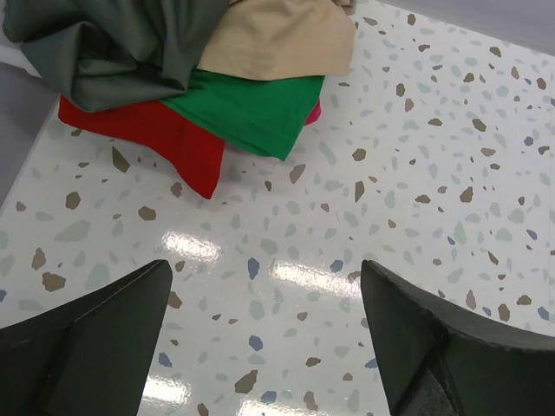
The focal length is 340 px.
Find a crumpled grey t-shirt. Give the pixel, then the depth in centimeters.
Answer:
[113,52], 25.3 centimeters

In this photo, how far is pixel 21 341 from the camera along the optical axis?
2.61 inches

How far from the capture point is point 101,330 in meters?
0.090

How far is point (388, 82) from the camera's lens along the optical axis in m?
0.433

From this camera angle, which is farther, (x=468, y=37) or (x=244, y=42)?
(x=468, y=37)

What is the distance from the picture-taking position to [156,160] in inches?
14.39

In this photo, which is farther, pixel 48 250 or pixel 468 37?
pixel 468 37

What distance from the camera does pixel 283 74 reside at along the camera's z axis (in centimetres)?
27.5

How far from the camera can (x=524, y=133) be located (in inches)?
17.38

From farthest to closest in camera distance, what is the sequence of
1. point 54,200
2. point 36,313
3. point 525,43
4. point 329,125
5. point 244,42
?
point 525,43 → point 329,125 → point 54,200 → point 36,313 → point 244,42

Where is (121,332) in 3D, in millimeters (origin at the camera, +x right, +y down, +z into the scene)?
(-49, 37, 102)

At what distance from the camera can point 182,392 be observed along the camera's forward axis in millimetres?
311

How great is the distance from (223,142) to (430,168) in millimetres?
258

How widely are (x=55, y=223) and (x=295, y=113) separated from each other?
26.1 centimetres

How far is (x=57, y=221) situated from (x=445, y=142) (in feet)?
1.470

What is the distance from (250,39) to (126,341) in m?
0.235

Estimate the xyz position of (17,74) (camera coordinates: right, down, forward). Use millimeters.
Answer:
(-265, -136, 334)

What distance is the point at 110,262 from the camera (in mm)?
332
